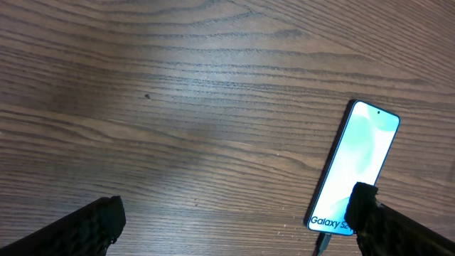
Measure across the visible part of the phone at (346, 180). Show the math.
Real size ≈ 15.5 cm
Endpoints: (326, 232), (376, 106)
Size in pixels = √((376 - 326)² + (232 - 106)²) = 136 px
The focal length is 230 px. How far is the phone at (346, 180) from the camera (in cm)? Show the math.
Distance from the camera = focal length × real size / size in pixels = 230 × 15.5 / 136 = 26.2 cm
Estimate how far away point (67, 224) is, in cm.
7.0
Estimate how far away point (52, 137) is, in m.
0.178
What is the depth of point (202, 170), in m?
0.219
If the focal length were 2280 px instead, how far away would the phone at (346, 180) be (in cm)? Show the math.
Distance from the camera = focal length × real size / size in pixels = 2280 × 15.5 / 136 = 259.9 cm
